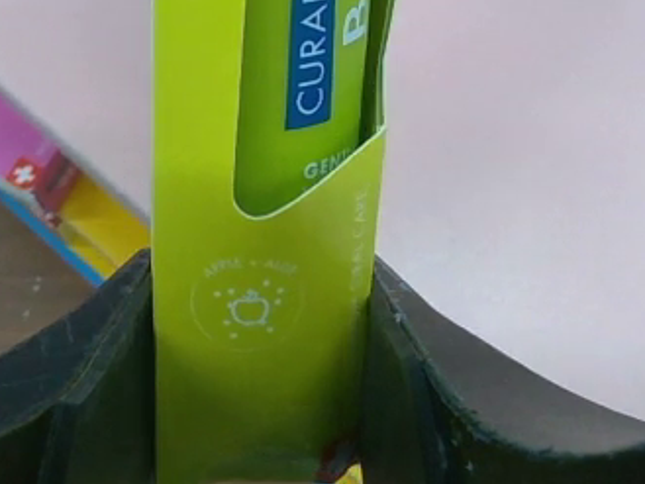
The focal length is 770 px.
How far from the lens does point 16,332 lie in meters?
0.545

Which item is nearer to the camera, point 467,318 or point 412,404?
point 412,404

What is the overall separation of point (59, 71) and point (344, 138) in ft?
0.299

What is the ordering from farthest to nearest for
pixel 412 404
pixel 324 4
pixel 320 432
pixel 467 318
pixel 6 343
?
pixel 6 343 > pixel 467 318 > pixel 320 432 > pixel 324 4 > pixel 412 404

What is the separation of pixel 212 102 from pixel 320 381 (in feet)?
0.159

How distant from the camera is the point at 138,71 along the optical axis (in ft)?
0.580

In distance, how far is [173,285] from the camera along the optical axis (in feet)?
0.362

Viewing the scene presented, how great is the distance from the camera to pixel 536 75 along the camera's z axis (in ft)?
0.640

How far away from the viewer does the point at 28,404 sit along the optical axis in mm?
74

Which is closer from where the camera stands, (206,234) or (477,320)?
(206,234)

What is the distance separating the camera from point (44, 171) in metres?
0.266

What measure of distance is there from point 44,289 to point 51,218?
281 millimetres

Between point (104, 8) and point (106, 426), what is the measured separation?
0.124 meters

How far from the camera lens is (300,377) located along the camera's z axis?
12.2cm

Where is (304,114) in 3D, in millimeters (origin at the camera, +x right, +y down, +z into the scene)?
(-3, -18, 108)

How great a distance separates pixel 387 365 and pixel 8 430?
50 millimetres

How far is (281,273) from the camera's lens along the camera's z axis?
113 millimetres

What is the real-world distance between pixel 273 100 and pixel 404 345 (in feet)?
0.120

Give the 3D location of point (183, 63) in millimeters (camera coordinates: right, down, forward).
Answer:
(-18, -23, 97)

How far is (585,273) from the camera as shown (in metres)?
0.185

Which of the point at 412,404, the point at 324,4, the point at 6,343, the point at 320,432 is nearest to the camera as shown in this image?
the point at 412,404

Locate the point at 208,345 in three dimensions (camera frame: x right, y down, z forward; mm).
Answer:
(-17, 15, 116)
